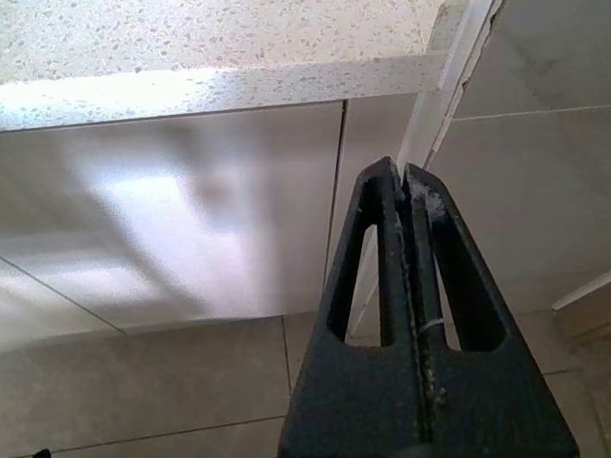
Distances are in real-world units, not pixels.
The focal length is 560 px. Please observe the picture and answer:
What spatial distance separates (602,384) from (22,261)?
1.154 m

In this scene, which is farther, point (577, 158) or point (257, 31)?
point (577, 158)

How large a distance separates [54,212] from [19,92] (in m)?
0.246

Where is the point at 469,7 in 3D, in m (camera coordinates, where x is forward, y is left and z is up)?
(0.294, -0.090, 0.121)

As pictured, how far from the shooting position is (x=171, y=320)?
3.655 feet

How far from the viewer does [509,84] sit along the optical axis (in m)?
0.334

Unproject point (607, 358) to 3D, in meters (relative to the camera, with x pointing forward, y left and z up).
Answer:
(1.206, -0.674, -0.290)

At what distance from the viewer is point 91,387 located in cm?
124.3

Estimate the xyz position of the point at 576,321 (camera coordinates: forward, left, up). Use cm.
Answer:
(114.5, -57.3, -19.5)

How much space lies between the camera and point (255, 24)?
1.066 ft

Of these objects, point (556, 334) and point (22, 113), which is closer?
point (22, 113)

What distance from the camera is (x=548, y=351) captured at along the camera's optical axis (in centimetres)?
122.9

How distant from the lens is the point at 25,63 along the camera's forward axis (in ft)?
0.994

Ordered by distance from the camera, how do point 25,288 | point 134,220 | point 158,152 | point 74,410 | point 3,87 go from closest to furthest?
point 3,87 < point 158,152 < point 134,220 < point 25,288 < point 74,410

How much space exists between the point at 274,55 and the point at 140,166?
187 mm

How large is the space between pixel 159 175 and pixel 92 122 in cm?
13.4

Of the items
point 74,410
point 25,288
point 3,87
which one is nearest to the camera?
point 3,87

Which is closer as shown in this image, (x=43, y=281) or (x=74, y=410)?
(x=43, y=281)

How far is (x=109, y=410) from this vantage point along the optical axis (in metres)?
1.231

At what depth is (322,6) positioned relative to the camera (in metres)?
0.332

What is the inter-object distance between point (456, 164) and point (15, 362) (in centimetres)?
115.1

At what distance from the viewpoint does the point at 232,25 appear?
1.062 ft

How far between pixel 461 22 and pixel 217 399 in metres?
1.088
